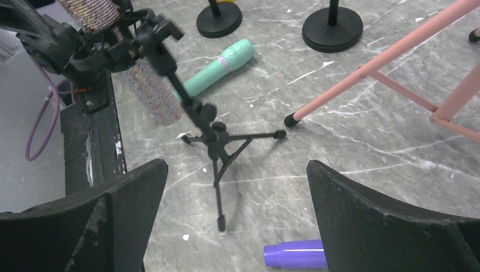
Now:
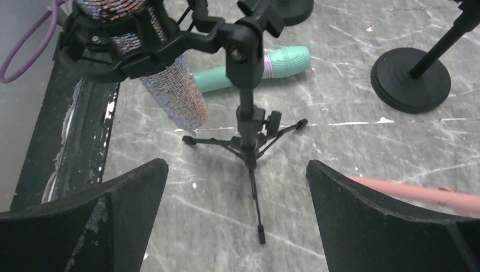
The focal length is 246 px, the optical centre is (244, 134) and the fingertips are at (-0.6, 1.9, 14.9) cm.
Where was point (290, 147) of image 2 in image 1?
[265, 111]
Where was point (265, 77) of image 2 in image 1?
[226, 73]
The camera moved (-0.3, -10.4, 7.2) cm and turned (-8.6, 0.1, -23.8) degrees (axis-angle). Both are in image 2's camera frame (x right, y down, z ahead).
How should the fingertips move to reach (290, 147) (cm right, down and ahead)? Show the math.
Same point in image 1: (265, 111)
Lens distortion: small
Corrected for the turn = (265, 111) rotated by (8.6, -0.1, 23.8) degrees = (280, 85)
Shift in y = 85 - 147 = -62 px
Pixels from centre = 85 - 134 = -49 px
Depth = (focal length * move down - pixels from centre * move ahead) / shift = (246 * (-10.4) - (-49) * 7.2) / (-62) = (-2558.4 - (-352.8)) / (-62) = -2205.6 / (-62) = 35.6 cm
Right of the camera = (x - centre x) * depth / focal length = (290 - 244) * 35.6 / 246 = 6.7 cm
Down from the camera = (y - centre y) * depth / focal length = (147 - 134) * 35.6 / 246 = 1.9 cm
From the fingertips = (right, down, depth) - fingertips = (6.7, 1.9, 35.6) - (-0.6, 1.9, 14.9) = (7.3, 0.0, 20.7) cm
If I closed now, would that point be between the fingertips? no
